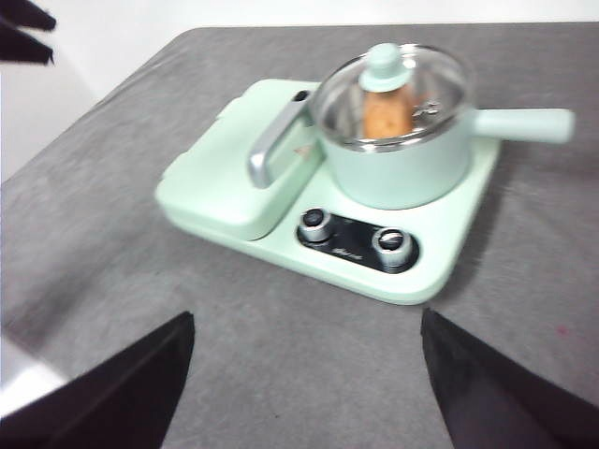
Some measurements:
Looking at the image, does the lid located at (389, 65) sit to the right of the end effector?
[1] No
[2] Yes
2
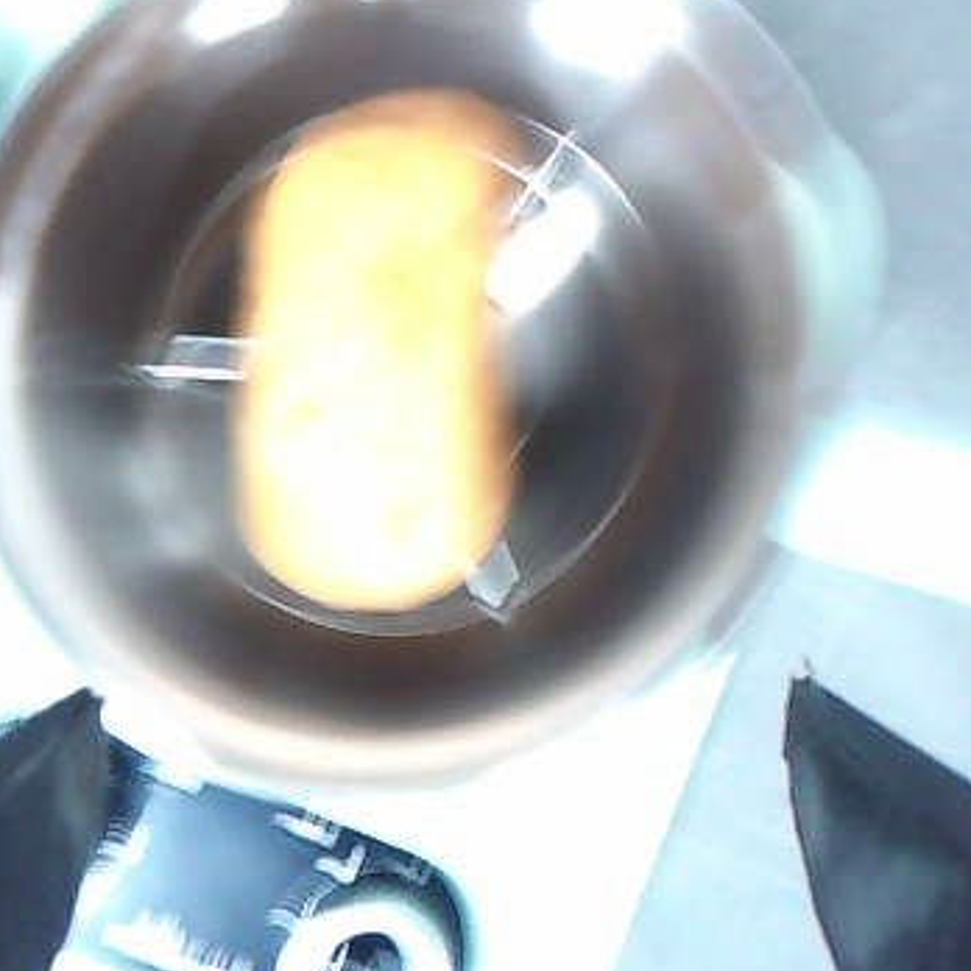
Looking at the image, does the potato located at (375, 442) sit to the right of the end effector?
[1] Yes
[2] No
2
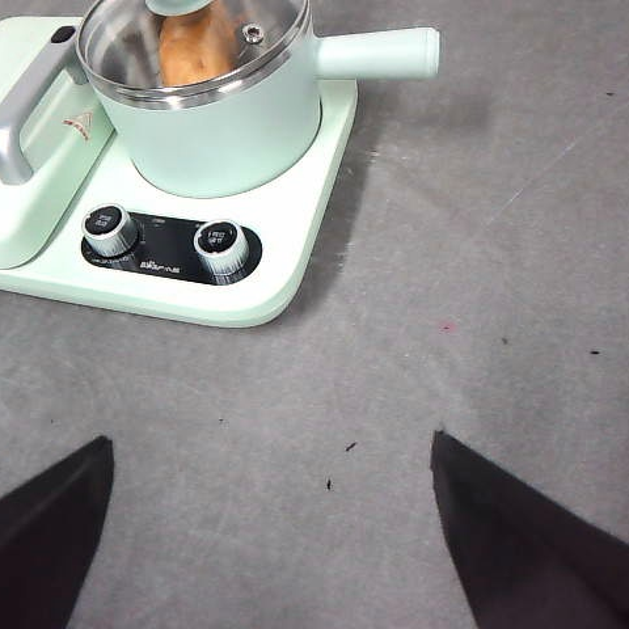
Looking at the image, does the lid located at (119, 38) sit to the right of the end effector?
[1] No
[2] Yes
1
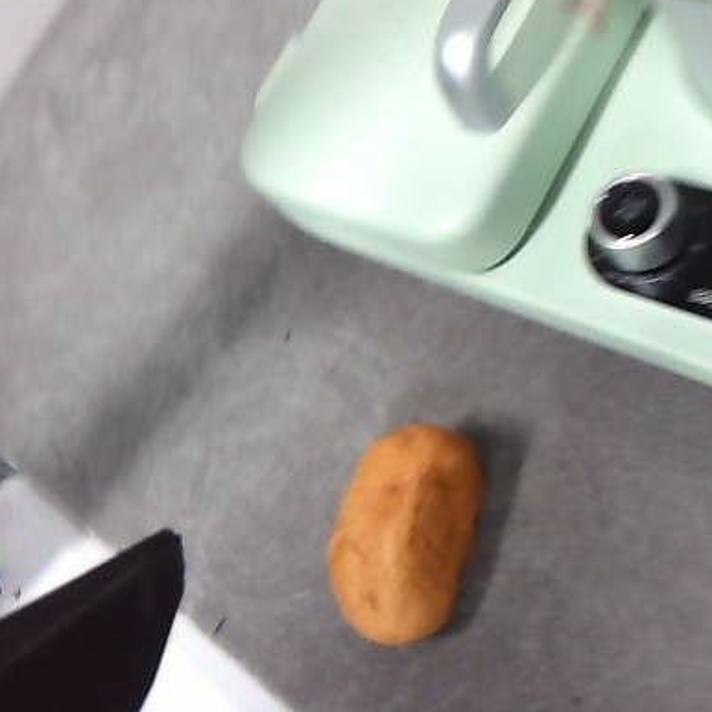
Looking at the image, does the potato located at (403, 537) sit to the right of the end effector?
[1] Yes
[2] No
2
